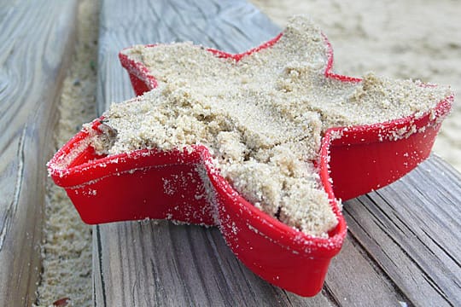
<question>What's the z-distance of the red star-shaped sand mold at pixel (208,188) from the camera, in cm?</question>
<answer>19.4</answer>
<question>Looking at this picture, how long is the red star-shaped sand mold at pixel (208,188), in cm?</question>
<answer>11.5</answer>
